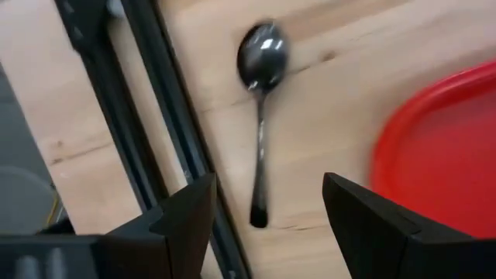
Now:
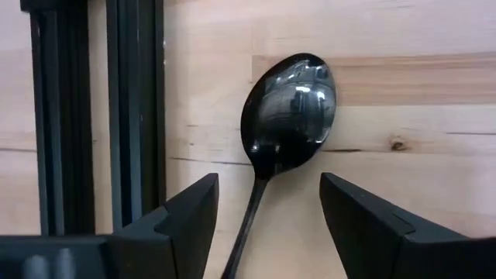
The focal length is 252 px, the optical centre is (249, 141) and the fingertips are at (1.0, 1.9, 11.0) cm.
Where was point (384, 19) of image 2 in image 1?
out of view
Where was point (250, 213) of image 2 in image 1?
[260, 128]
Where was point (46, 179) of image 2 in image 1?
[128, 158]
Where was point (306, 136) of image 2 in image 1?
[276, 69]
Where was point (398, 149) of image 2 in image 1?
[328, 58]
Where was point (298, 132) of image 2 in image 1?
[271, 68]
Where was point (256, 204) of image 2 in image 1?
[262, 122]
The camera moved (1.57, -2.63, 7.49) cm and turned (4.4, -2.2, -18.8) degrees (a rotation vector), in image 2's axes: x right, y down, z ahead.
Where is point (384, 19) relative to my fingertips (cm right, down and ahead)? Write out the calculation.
In image 1: out of view, so can't triangulate
Estimated depth ~ 10.1 cm
Right of the camera = (x - centre x) * depth / focal length = (384 - 249) * 10.1 / 252 = 5.4 cm
Down from the camera = (y - centre y) * depth / focal length = (19 - 141) * 10.1 / 252 = -4.9 cm
From the fingertips = (right, down, depth) - fingertips = (5.4, -4.9, 10.1) - (1.0, 1.9, 11.0) = (4.4, -6.8, -0.9) cm
Between the fingers? no
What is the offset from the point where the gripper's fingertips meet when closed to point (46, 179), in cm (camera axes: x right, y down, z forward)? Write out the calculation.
In image 1: (128, 158)
Lens distortion: small
Corrected for the turn = (128, 158) rotated by (-4.4, 2.2, 18.8) degrees = (137, 139)
Parallax in x = 137 - 46 = 91 px
Pixels from centre = 137 - 249 = -112 px
Depth = (focal length * move right - pixels from centre * move ahead) / parallax = (252 * 1.57 - (-112) * 7.49) / 91 = (395.64 - (-838.88)) / 91 = 1234.52 / 91 = 13.6 cm
Right of the camera ~ -11.1 cm
Down from the camera ~ 2.1 cm
From the fingertips = (right, down, depth) - fingertips = (-11.1, 2.1, 13.6) - (1.0, 1.9, 11.0) = (-12.1, 0.2, 2.6) cm
Between the fingers? no
